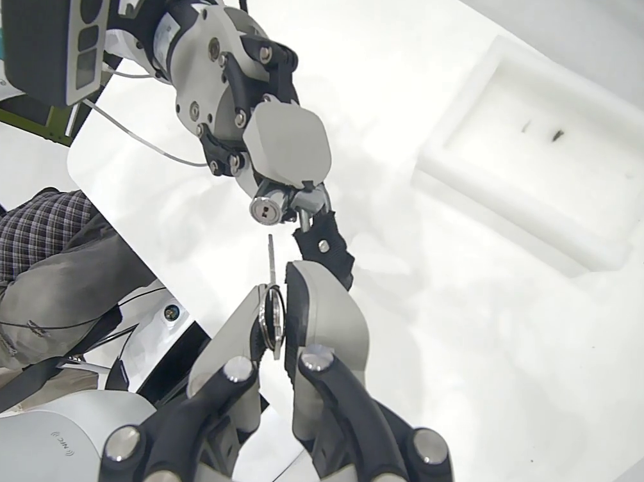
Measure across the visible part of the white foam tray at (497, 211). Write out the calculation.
Physical size: about 17.4 cm
Opposite edges: (514, 225), (596, 86)
Size in the image = sqrt((596 - 514)^2 + (225 - 86)^2) = 161 px
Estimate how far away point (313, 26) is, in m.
0.44
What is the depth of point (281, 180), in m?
0.17
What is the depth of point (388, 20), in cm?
41.1
